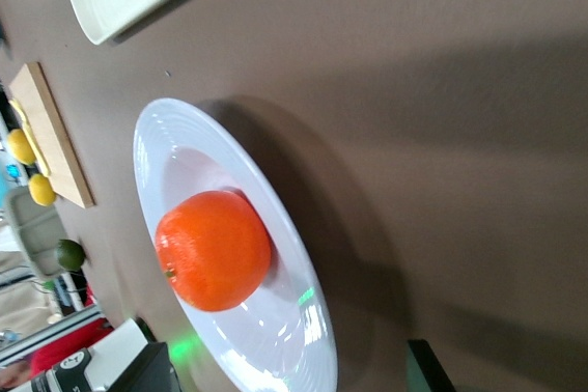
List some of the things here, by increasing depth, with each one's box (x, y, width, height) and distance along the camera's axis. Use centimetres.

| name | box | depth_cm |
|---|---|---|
| orange fruit | [156, 191, 116, 120] | 21.6 |
| wooden cutting board | [9, 62, 85, 145] | 65.8 |
| yellow lemon | [7, 129, 29, 36] | 93.4 |
| yellow lemon | [28, 174, 29, 32] | 98.4 |
| green avocado | [55, 240, 31, 32] | 102.6 |

